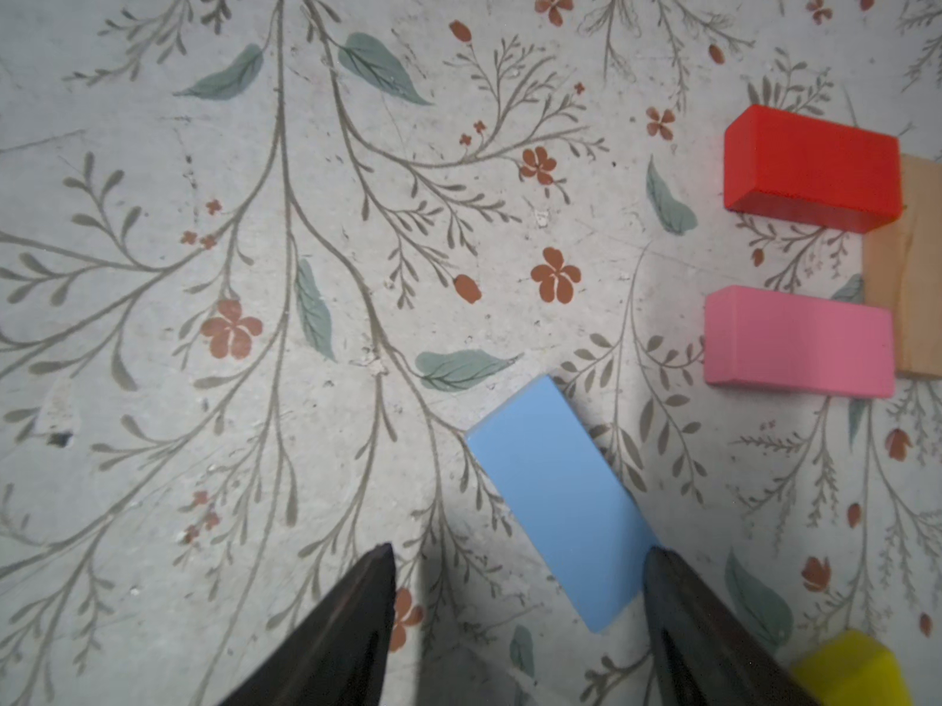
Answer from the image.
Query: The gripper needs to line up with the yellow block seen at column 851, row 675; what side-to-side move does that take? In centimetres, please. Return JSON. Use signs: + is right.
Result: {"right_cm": 9.7}
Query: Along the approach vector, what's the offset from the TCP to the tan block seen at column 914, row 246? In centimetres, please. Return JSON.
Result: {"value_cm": 7.9}
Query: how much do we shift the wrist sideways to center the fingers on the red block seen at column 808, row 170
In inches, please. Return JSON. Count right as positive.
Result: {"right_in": 3.8}
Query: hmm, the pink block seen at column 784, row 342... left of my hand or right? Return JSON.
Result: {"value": "right"}
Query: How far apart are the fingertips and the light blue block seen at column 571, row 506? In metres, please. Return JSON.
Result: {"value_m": 0.019}
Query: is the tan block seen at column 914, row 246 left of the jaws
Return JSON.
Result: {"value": false}
